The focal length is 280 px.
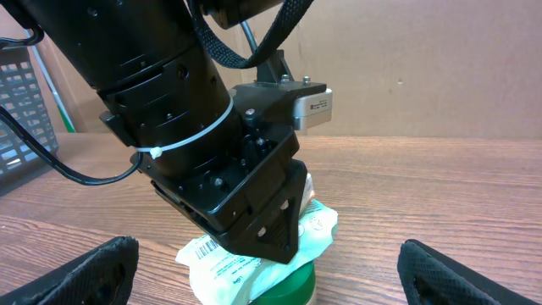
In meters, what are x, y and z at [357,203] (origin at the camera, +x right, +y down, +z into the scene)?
(0.131, 0.077, 0.404)

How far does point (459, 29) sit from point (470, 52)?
4.6cm

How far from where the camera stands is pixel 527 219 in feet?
1.096

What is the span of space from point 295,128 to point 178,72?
9.1 cm

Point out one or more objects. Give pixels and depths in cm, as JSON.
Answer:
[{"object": "barcode", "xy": [207, 248], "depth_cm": 17.5}]

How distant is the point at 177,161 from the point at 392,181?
1.298ft

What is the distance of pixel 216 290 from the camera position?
0.521 feet

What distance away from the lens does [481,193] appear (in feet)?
1.273

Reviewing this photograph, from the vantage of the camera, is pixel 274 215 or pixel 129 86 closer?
pixel 129 86

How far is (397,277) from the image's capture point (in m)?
0.287

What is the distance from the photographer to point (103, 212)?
46.7cm

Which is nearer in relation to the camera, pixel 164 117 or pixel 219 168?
pixel 164 117

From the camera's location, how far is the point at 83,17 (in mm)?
94

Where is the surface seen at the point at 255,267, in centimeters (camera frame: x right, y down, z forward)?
(-0.8, 7.1, 16.7)

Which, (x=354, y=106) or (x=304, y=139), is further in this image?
(x=304, y=139)

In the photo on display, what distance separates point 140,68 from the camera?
0.107 metres

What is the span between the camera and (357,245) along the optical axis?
0.334 m

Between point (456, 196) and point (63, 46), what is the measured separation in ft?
1.514
